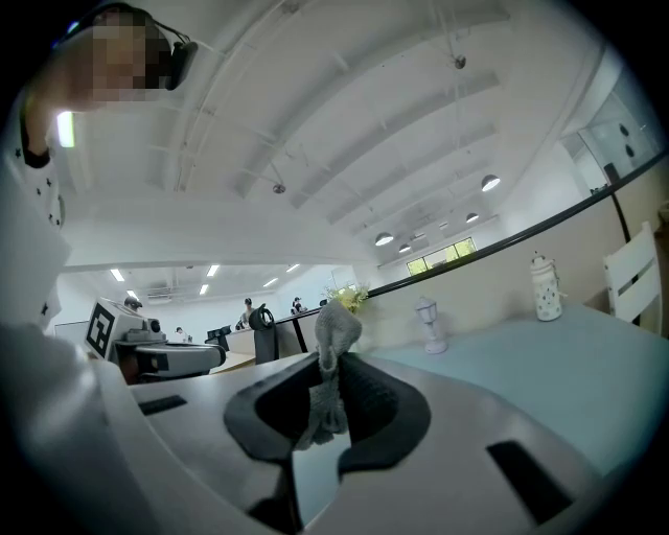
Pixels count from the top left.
<question>Report the depth difference of point 464,196 with respect to the grey cloth at 332,359.</question>
<answer>13.6 ft</answer>
<question>Pick the farther one: point 420,230 or point 302,217.</question>
<answer>point 420,230</answer>
<question>Tell me how far into the scene point 467,212 sits, measured from the camera.</question>
<answer>14.4 ft</answer>
